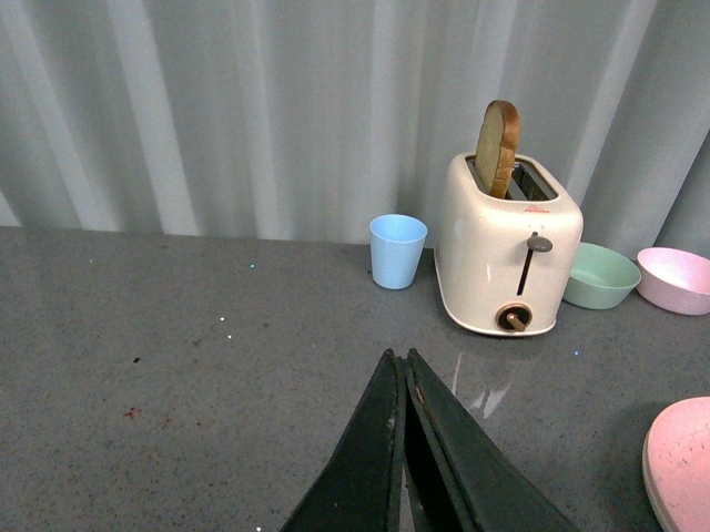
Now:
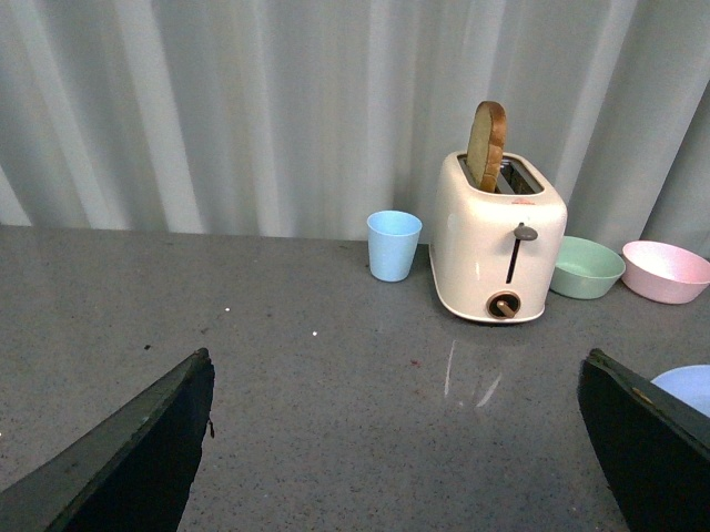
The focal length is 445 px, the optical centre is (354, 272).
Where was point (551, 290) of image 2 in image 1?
[564, 301]
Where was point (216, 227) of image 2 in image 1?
[213, 229]
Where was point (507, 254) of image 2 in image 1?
[518, 264]
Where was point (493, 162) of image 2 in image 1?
[504, 166]
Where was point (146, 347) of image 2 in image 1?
[136, 360]
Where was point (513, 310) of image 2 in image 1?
[523, 323]
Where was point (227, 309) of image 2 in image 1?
[222, 319]
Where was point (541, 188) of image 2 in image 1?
[555, 194]
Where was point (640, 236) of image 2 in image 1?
[656, 240]
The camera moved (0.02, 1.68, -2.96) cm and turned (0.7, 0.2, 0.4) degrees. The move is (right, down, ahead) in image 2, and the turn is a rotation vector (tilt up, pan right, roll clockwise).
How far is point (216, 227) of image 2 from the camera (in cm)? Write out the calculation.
Same point in image 1: (213, 229)
Lens distortion: small
Without the rotation = (213, 229) rotated by (-0.7, -0.2, -0.4) degrees = (211, 235)
Disparity in y = 235 - 227 = 8 px, too small to triangulate
Depth by eye: about 76.6 cm
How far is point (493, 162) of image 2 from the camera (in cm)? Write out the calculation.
Same point in image 1: (504, 166)
Lens distortion: small
Without the rotation = (504, 166) rotated by (-0.7, -0.2, -0.4) degrees = (501, 171)
Disparity in y = 171 - 162 = 9 px, too small to triangulate
Depth by eye: about 52.1 cm
